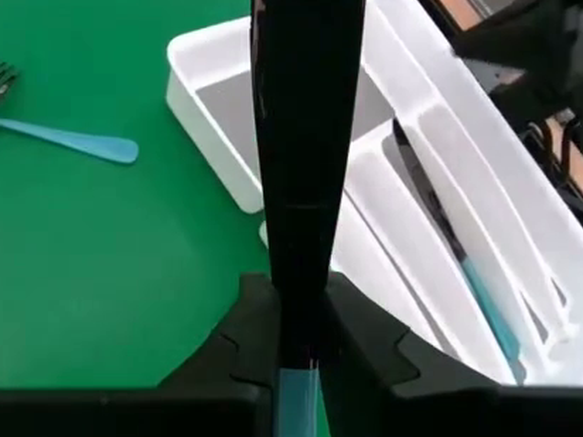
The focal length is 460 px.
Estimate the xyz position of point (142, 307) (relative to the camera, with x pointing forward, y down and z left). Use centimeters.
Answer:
(26.3, 5.2, 8.8)

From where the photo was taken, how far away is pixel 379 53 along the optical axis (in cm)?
44.7

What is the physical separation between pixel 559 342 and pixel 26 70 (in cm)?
49.7

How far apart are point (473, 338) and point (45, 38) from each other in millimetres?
386

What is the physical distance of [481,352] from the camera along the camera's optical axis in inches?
14.91

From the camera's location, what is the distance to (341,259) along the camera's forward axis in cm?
33.1

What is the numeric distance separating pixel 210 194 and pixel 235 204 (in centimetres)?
2.0

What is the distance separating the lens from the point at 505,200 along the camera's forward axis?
0.439m

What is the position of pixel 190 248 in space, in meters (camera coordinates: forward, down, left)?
(0.293, 0.019, 0.066)

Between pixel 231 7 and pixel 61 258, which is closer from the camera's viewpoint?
pixel 61 258

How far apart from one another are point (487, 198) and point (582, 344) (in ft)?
0.500

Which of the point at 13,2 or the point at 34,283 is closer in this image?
the point at 34,283

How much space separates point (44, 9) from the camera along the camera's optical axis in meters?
0.299

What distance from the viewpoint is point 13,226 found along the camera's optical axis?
24.0 centimetres

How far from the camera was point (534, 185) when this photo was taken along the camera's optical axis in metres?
0.471

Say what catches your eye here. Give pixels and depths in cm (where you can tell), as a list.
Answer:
- teal handle (295, 399)
- dark blade (307, 130): 7.0 cm

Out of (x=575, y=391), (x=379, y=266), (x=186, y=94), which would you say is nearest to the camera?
(x=575, y=391)

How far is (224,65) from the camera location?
34.4 cm
